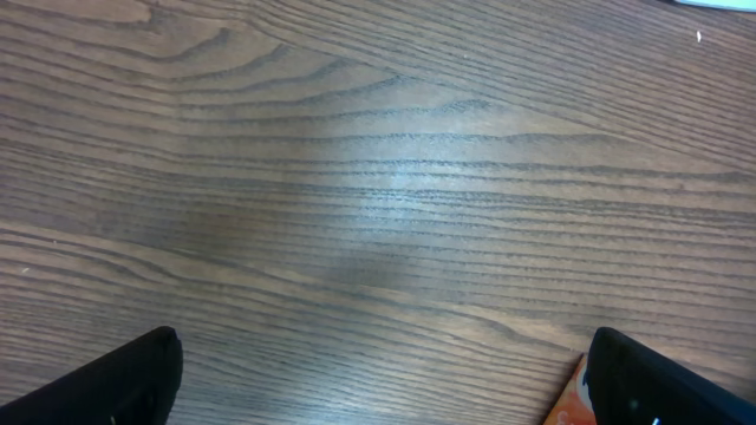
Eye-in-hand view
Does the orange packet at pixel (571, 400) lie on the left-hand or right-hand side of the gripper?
right
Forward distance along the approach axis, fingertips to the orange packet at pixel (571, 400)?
8.6 centimetres
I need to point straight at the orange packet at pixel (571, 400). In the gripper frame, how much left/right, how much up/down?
right 11.7 centimetres, down 13.1 centimetres
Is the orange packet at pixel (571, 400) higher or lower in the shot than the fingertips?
lower
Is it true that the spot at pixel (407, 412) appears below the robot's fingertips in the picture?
yes
